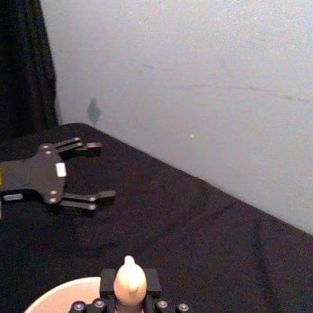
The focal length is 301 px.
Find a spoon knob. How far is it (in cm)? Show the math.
Pixel: (129, 281)
Endpoints: (113, 281), (146, 281)
Apparent span = 146 - 113 = 33 px
Physical span ≈ 1.5 cm
Depth = focal length * physical span / apparent span = 301 * 1.5 / 33 = 13.7 cm
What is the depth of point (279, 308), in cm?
32.4
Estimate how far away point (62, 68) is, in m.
0.850
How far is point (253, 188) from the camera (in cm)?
47.3
